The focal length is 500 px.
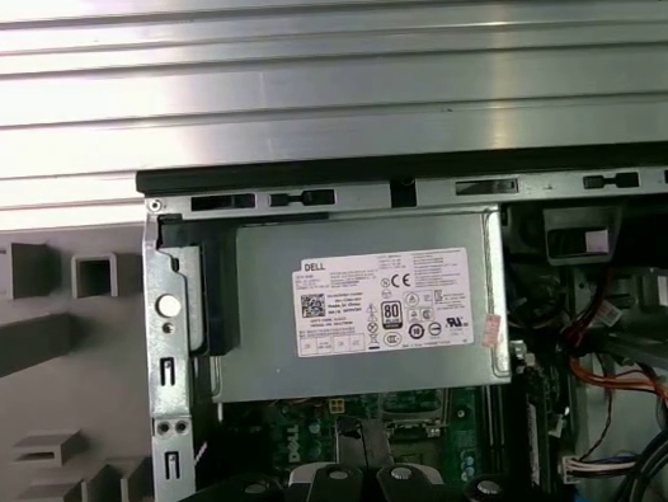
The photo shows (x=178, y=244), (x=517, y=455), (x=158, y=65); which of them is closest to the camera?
(x=178, y=244)

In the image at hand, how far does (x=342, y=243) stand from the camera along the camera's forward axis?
0.724 ft

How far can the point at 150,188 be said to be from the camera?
0.679 ft

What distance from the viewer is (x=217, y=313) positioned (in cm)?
21.0

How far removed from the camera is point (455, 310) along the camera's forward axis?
0.222m

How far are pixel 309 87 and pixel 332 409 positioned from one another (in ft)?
0.780

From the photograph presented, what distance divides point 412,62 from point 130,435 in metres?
0.351

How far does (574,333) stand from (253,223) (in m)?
0.228

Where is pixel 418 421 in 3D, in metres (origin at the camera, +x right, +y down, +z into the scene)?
(0.060, 0.120, 0.358)

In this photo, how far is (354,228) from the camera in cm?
22.1

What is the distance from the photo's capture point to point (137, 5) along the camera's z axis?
37.9 centimetres

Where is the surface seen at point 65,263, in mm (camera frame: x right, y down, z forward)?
(-200, 9, 371)

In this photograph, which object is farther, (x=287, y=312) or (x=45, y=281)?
(x=45, y=281)

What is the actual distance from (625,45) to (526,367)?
0.262 meters

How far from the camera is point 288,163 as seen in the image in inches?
8.29

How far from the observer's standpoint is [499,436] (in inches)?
14.16

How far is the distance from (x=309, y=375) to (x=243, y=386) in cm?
2.9

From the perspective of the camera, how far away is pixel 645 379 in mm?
335

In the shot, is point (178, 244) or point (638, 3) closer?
point (178, 244)

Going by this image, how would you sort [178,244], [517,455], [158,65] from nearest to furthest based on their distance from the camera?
[178,244] < [517,455] < [158,65]

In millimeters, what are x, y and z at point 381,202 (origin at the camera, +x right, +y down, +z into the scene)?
(20, -20, 212)

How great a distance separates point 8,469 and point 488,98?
1.488 feet

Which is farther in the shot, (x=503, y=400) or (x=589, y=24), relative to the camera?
(x=589, y=24)
